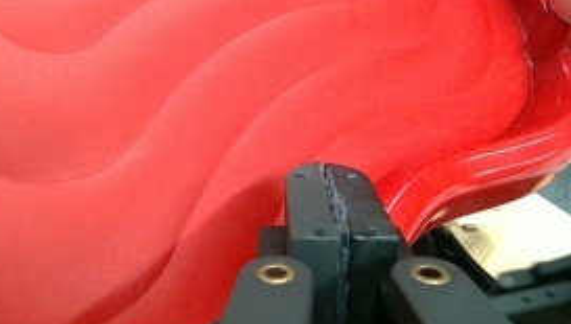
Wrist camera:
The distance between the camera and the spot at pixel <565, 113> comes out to 6 inches.
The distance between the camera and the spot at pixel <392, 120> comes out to 6 inches.
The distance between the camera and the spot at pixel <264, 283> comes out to 3 inches.
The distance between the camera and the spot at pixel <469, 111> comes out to 6 inches.
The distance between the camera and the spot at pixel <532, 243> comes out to 21 inches.
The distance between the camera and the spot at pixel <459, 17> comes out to 7 inches.
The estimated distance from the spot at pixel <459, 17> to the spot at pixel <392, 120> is 2 inches.
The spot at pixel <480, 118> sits 6 inches from the camera.
